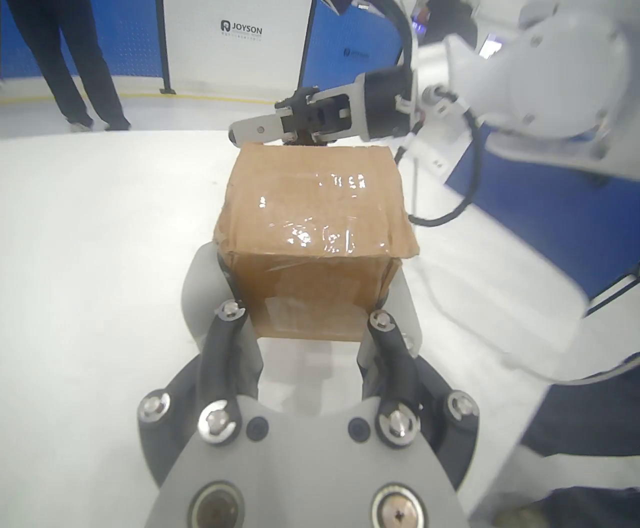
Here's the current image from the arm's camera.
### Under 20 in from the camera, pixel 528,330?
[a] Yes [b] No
[a] Yes

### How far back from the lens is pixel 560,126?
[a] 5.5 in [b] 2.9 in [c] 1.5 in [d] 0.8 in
[a] 5.5 in

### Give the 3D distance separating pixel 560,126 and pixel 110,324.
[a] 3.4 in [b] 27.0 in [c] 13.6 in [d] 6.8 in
[c] 13.6 in

